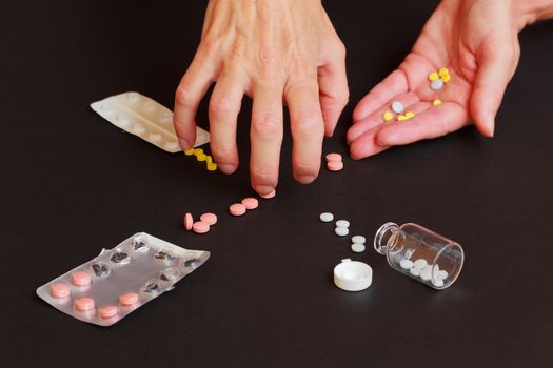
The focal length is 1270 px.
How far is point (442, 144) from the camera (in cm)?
85.3
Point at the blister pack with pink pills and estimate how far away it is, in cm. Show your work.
Location: (121, 279)
Edge pixels: (52, 304), (205, 251)
Apparent span = √((205 − 52)² + (304 − 251)²) = 162 px
Real span ≈ 9.0 cm
Distance = focal length × real span ÷ apparent span = 1270 × 9.0 ÷ 162 = 70.6 cm
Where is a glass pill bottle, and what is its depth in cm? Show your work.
Location: (420, 253)
Edge pixels: (376, 232), (459, 272)
Apparent span = √((459 − 376)² + (272 − 232)²) = 92 px
Real span ≈ 5.2 cm
Distance = focal length × real span ÷ apparent span = 1270 × 5.2 ÷ 92 = 71.8 cm
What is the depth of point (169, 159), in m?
0.83
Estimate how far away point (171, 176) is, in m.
0.81
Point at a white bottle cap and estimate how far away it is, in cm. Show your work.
Location: (353, 276)
Edge pixels: (334, 273), (372, 277)
Apparent span = √((372 − 334)² + (277 − 273)²) = 38 px
Real span ≈ 2.1 cm
Distance = focal length × real span ÷ apparent span = 1270 × 2.1 ÷ 38 = 70.2 cm
